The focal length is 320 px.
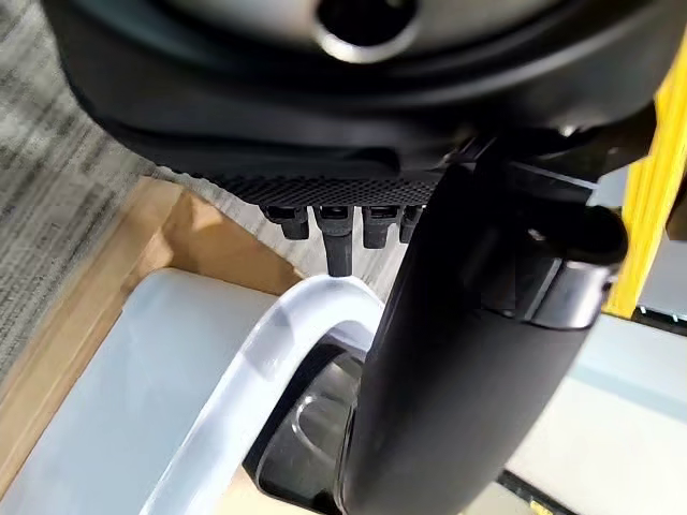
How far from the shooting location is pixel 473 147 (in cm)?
5.1

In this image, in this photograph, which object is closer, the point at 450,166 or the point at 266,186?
the point at 450,166

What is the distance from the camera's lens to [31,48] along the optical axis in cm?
38.8

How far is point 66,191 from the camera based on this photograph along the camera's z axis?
450 mm

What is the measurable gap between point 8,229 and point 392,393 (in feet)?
1.96

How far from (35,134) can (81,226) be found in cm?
12.7

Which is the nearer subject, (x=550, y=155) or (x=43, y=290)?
(x=550, y=155)

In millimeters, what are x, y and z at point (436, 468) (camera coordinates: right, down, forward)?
(15, 39, 65)

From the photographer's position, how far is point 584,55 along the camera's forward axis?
0.04 metres

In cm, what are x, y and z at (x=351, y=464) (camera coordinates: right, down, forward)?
(-0.2, 4.5, 7.8)

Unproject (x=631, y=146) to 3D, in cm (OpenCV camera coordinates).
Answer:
(4.0, -1.9, 4.8)

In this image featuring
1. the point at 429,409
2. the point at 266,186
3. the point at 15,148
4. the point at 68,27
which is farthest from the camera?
the point at 15,148

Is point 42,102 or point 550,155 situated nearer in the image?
point 550,155

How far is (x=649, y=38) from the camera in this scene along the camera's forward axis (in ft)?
0.12

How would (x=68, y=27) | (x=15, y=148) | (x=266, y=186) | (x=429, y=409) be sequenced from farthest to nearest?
(x=15, y=148) → (x=266, y=186) → (x=429, y=409) → (x=68, y=27)

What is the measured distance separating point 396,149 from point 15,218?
23.38 inches

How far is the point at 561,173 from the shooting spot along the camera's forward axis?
0.159ft

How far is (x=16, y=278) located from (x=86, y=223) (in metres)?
0.11

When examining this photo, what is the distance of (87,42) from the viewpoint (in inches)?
1.57

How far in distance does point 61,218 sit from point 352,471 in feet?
1.89

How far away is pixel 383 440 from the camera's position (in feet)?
0.22

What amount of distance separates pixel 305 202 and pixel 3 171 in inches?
21.38

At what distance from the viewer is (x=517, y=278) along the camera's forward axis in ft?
0.15
